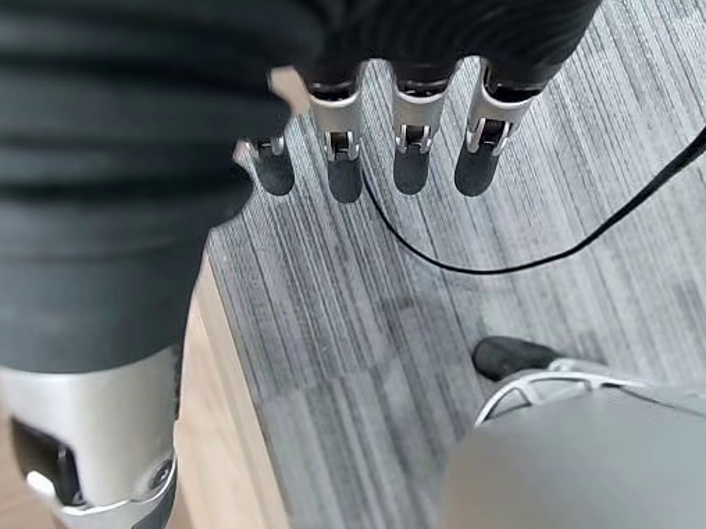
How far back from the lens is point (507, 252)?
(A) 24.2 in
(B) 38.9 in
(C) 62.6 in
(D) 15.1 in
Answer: (A)
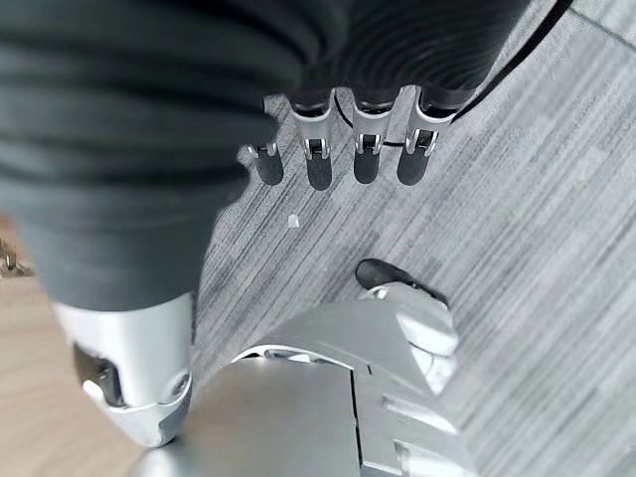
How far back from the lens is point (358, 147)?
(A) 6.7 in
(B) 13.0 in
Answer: (A)
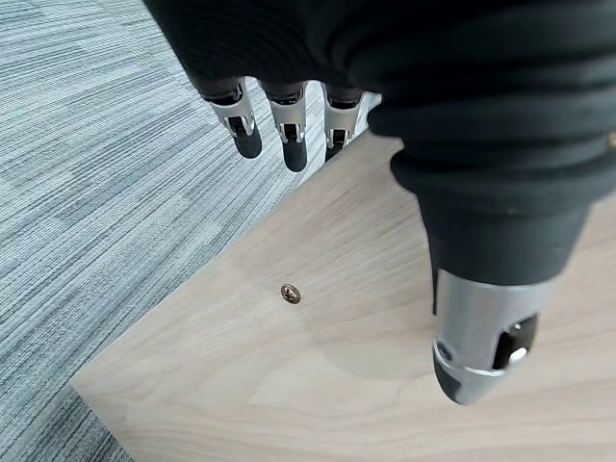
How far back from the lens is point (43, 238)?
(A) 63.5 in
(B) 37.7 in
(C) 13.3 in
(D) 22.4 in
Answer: (D)
